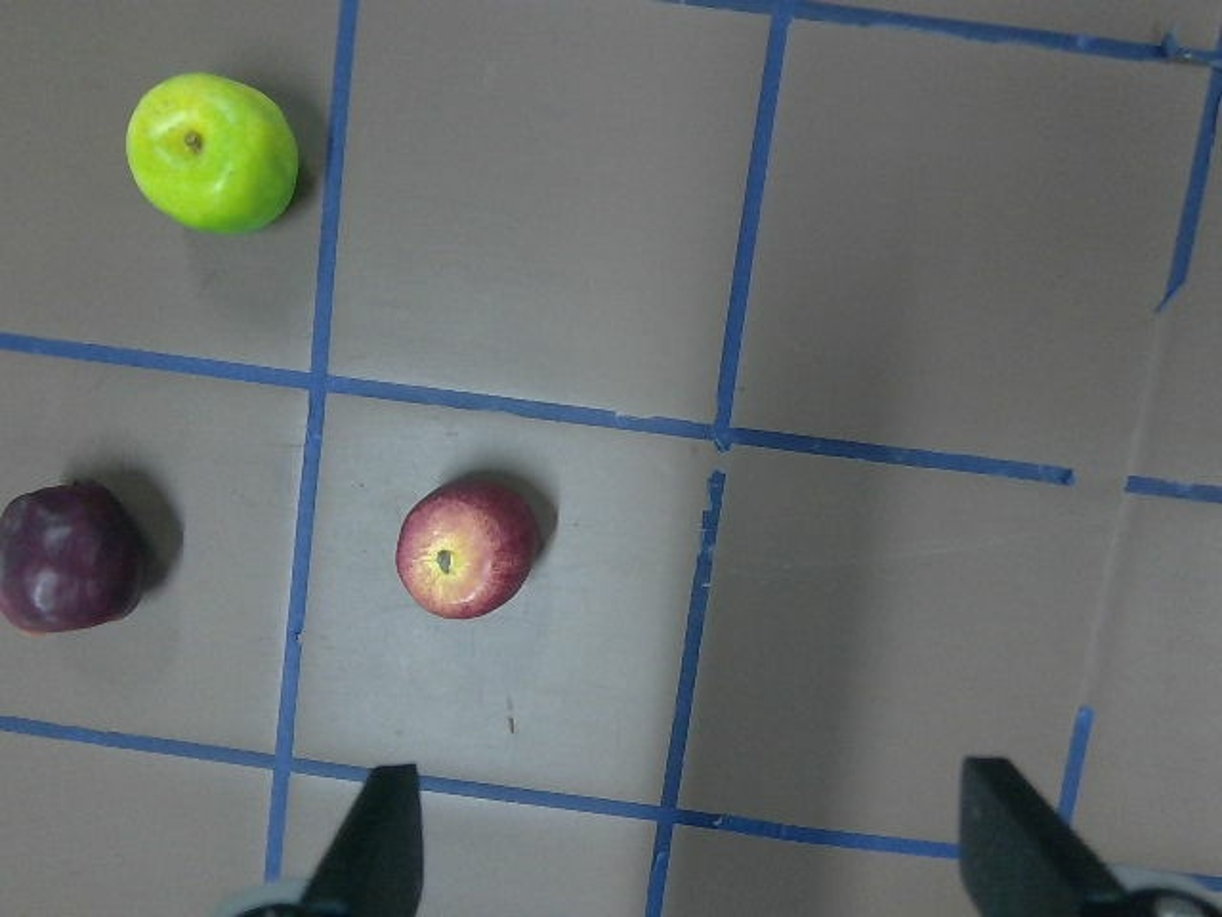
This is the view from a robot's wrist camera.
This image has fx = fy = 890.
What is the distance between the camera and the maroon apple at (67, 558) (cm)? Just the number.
47.5

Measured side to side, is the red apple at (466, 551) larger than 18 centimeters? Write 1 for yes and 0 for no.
0

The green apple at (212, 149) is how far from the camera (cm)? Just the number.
44.2

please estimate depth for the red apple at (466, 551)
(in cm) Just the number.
46.9

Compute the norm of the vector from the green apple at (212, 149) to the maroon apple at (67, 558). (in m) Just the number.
0.230

